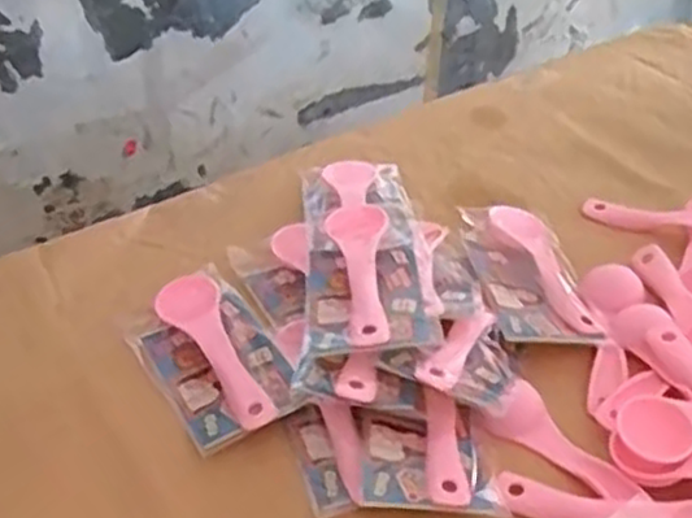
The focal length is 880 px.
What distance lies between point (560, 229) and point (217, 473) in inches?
11.28

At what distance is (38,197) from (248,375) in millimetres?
781

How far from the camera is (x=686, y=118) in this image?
0.680 meters

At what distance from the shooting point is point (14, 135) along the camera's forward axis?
1.085m

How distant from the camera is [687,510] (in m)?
0.398

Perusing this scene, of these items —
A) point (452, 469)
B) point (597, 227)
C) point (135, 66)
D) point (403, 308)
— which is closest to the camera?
point (452, 469)

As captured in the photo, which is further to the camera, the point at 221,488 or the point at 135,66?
the point at 135,66

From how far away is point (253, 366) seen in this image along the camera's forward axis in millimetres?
467

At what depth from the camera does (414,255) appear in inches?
19.70

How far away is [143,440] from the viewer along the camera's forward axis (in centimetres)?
43.6

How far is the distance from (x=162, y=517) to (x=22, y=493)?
6.8 cm

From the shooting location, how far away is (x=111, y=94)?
1.106 metres

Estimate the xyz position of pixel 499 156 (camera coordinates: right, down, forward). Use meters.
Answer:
(0.109, -0.073, 0.633)

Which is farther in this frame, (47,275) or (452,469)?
(47,275)

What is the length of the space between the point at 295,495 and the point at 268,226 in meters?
0.191

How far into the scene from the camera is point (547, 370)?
47.2 centimetres

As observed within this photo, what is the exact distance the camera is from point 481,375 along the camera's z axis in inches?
17.93

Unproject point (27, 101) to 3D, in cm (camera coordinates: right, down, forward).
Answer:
(-38.4, -18.9, 106.4)

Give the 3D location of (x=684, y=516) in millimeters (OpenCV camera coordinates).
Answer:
(152, 115, 397)

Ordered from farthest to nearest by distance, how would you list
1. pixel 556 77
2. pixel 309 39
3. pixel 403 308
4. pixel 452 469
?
pixel 309 39
pixel 556 77
pixel 403 308
pixel 452 469

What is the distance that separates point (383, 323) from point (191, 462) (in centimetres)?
11.6

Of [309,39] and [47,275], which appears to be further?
[309,39]

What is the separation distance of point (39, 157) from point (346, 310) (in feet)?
2.519
